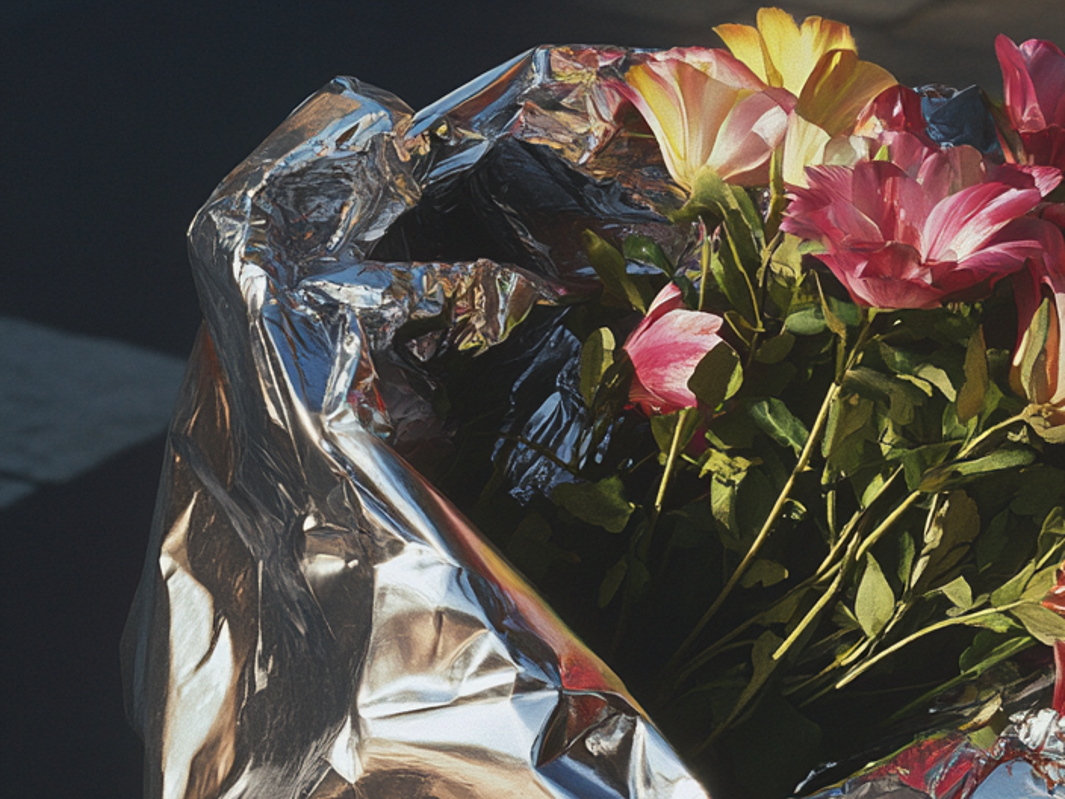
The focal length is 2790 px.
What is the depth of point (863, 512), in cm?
98.7
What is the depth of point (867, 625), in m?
0.98
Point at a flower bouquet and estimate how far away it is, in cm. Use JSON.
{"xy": [961, 427], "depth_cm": 96.4}
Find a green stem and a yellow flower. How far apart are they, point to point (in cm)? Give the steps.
Green stem: pixel (776, 506), depth: about 99.5 cm
Yellow flower: pixel (810, 65), depth: about 106.0 cm
Offset in the image plane: about 17.0 cm
Depth offset = 106.0 - 99.5 = 6.5 cm
Total distance = sqrt(offset in the image plane^2 + depth offset^2) = sqrt(17.0^2 + 6.5^2) = 18.2 cm
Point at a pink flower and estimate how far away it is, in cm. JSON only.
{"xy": [920, 221], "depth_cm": 95.1}
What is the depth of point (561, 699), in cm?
91.8
